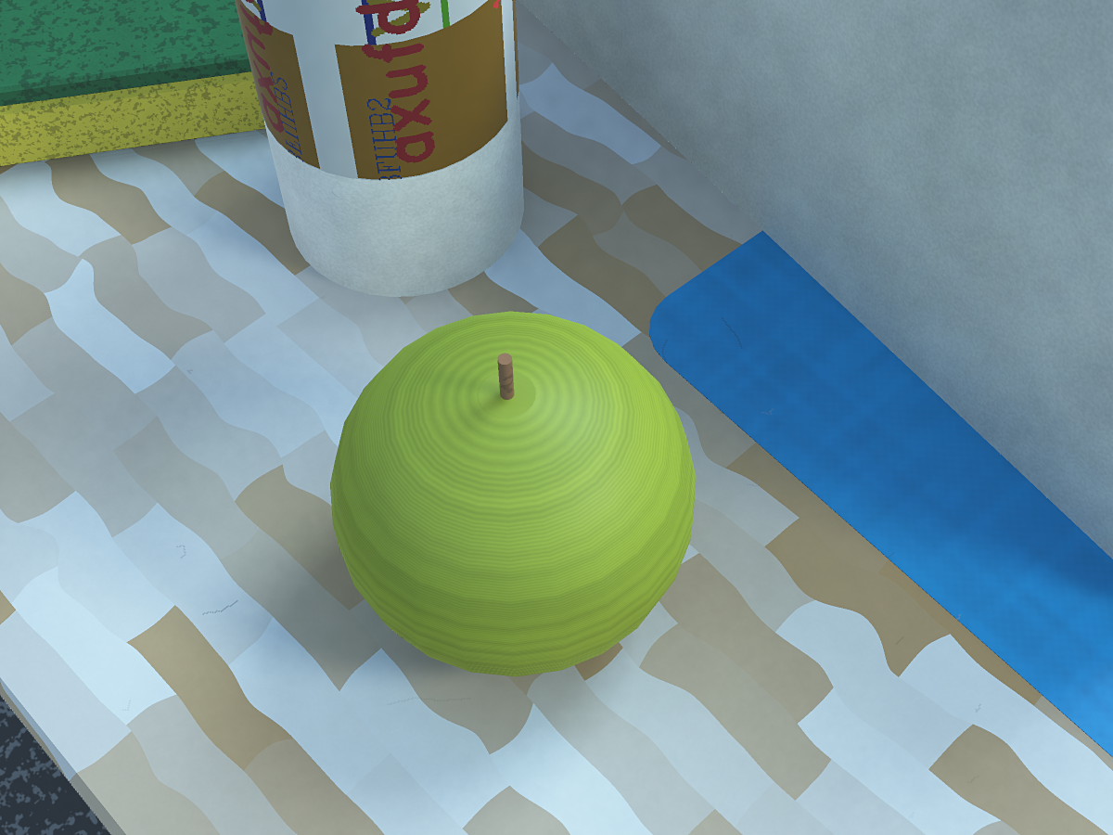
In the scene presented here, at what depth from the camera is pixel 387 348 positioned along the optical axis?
34.3 cm

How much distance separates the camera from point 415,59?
293 mm

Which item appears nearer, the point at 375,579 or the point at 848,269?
the point at 375,579

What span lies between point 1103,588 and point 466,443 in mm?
144

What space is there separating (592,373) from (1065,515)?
120 mm

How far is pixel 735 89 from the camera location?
34.1 cm

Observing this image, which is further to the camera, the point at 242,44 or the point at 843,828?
the point at 242,44

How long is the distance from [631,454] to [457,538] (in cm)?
3.4

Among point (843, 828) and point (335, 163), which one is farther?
point (335, 163)

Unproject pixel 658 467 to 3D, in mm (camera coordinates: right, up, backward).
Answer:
(18, -9, -259)

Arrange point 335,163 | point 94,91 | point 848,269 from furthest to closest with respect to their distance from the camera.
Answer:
1. point 94,91
2. point 848,269
3. point 335,163

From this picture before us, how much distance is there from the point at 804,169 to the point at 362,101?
0.10 metres

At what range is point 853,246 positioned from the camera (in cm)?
33.2

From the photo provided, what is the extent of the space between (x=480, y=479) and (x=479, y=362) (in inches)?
0.93

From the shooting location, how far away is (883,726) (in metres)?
0.29

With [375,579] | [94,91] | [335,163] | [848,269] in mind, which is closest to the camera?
[375,579]

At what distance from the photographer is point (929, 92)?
0.28 meters

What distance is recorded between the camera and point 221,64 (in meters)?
0.36

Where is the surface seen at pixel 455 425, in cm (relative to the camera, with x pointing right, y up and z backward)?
(-1.8, -0.1, -25.2)

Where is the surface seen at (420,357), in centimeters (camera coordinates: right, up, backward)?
(-2.5, 1.1, -26.6)

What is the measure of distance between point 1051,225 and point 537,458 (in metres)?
0.11

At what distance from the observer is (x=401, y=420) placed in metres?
0.26

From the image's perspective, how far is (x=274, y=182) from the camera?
0.38 m
